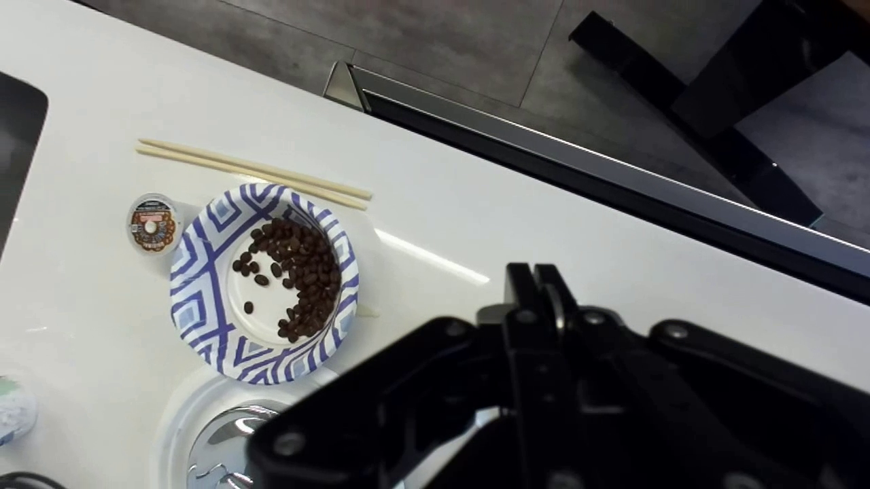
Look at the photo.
Prompt: Compute the depth of the patterned paper bowl at (231, 337) in camera coordinates. I need it in millimeters. No need to be exact. Leave out the unit.
Response: 394

Prompt: Give your best guess for how wide the patterned paper bowl at (231, 337) is. I need it in millimeters. No need to be exact. Leave out the unit.
Response: 148

